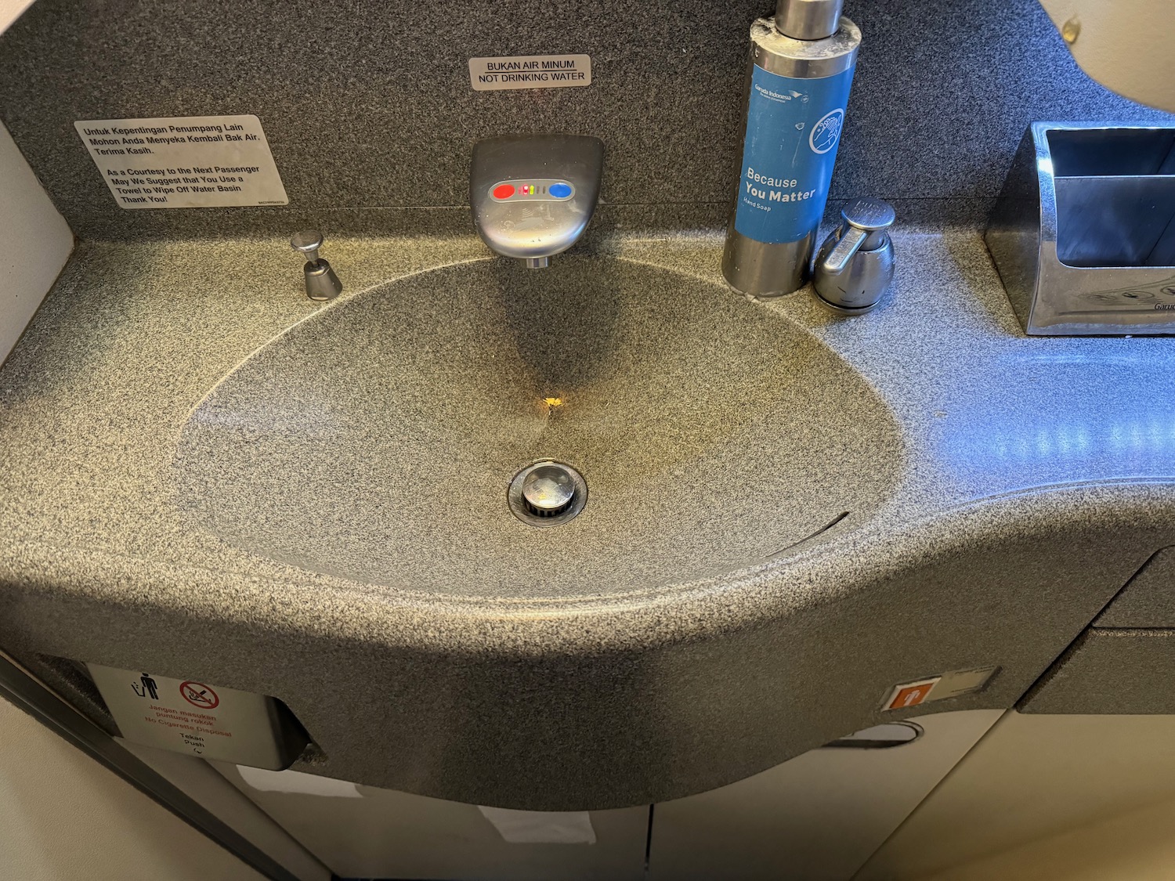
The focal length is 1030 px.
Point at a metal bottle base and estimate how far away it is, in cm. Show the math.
Pixel: (766, 265)
Endpoints: (723, 262), (808, 265)
Size in pixels = sqrt((808 - 723)^2 + (265 - 262)^2) = 85 px
True size: about 4.8 cm
Depth = focal length * true size / size in pixels = 1030 * 4.8 / 85 = 58.2 cm
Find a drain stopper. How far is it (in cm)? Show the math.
Pixel: (547, 493)
Endpoints: (507, 500), (587, 488)
Size in pixels = sqrt((587 - 507)^2 + (500 - 488)^2) = 81 px
True size: about 4.8 cm
Depth = focal length * true size / size in pixels = 1030 * 4.8 / 81 = 61.0 cm
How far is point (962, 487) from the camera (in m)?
0.493
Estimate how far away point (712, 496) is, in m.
0.575
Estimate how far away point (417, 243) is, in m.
0.627
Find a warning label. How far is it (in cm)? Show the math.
Pixel: (185, 161)
Endpoints: (86, 147), (276, 171)
Size in pixels = sqrt((276 - 86)^2 + (171 - 147)^2) = 192 px
True size: about 11.0 cm
Depth = focal length * true size / size in pixels = 1030 * 11.0 / 192 = 59.0 cm
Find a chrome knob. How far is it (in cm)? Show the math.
Pixel: (316, 267)
Endpoints: (302, 230), (328, 298)
Size in pixels = sqrt((328 - 302)^2 + (298 - 230)^2) = 73 px
True size: about 4.1 cm
Depth = focal length * true size / size in pixels = 1030 * 4.1 / 73 = 57.8 cm
